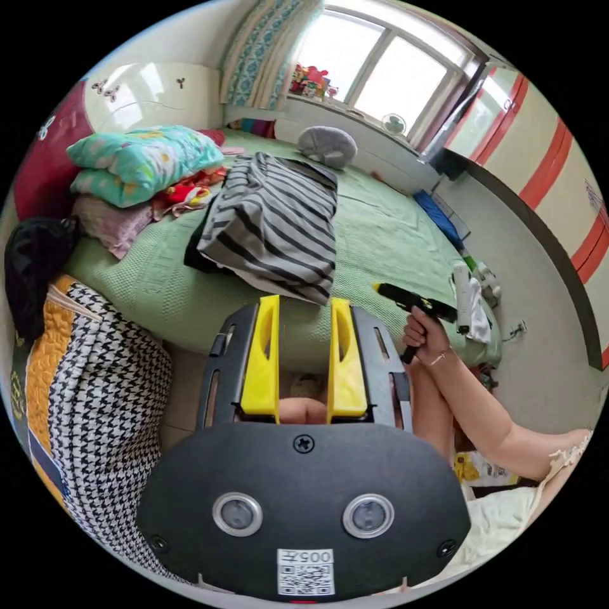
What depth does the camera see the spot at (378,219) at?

around 68.5 cm

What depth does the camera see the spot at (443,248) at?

around 85.6 cm

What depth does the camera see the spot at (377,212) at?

around 74.3 cm

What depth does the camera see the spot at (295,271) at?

around 29.8 cm

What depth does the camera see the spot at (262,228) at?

around 24.4 cm

